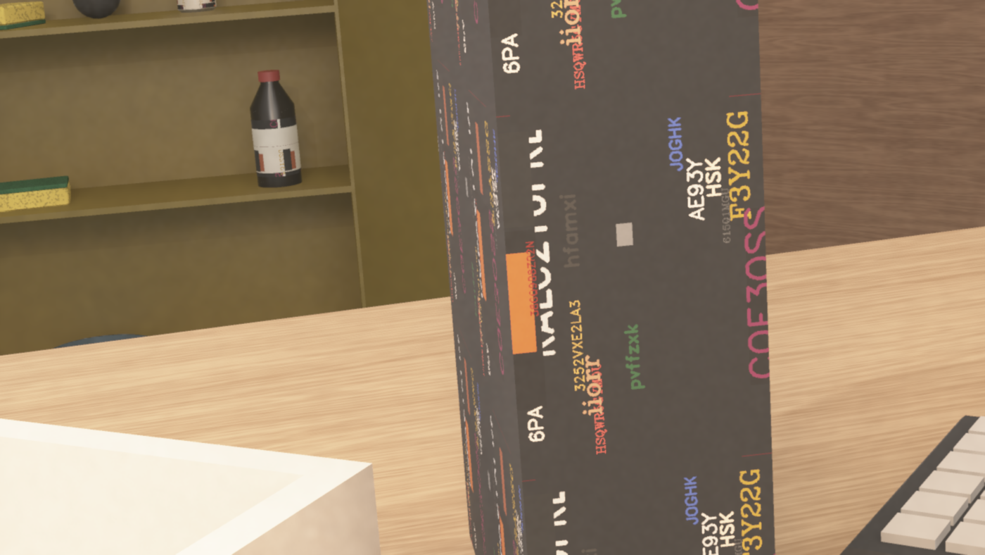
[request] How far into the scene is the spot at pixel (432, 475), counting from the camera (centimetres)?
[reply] 58.3 cm.
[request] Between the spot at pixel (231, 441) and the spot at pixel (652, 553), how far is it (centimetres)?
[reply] 31.1 cm.
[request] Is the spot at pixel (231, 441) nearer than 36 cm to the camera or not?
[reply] No.
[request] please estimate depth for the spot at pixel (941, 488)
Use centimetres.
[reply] 49.2 cm.
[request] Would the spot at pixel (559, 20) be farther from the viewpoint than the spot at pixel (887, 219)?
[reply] No.
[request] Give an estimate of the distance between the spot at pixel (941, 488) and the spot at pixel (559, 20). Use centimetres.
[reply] 23.8 cm.
